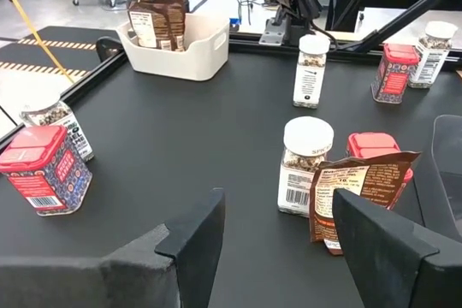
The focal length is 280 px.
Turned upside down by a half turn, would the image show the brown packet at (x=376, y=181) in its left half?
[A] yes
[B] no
A
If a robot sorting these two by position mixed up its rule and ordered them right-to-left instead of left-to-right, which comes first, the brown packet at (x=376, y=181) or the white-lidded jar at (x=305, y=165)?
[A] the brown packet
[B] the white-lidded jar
A
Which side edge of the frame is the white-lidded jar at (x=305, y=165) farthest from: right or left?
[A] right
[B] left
B
